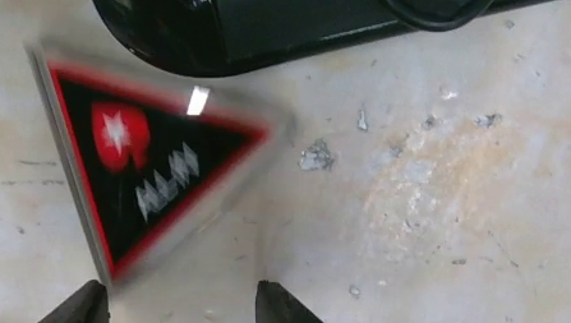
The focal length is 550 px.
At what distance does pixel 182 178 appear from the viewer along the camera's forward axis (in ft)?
0.473

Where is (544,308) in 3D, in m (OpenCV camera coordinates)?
(0.070, 0.041, 0.159)

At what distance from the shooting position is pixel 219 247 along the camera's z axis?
150mm

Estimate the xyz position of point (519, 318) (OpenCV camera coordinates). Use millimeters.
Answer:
(64, 44, 160)

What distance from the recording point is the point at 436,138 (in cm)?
14.9

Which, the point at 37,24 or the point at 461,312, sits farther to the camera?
the point at 461,312

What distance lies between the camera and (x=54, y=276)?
148 mm

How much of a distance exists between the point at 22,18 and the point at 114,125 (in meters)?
0.036

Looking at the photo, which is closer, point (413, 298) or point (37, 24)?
point (37, 24)

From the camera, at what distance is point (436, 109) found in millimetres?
147

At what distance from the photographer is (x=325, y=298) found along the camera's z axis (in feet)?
0.508

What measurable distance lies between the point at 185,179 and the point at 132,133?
1.8 cm

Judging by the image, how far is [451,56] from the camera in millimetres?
145

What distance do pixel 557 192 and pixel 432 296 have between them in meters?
0.041

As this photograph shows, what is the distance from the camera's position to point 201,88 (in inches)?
5.58

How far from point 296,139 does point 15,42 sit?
7.7 cm

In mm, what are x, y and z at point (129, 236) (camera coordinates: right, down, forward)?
(-43, 20, 146)

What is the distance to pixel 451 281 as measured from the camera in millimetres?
156

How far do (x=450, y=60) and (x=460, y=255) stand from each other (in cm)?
5.1

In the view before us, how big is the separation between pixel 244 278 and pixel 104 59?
7.0cm
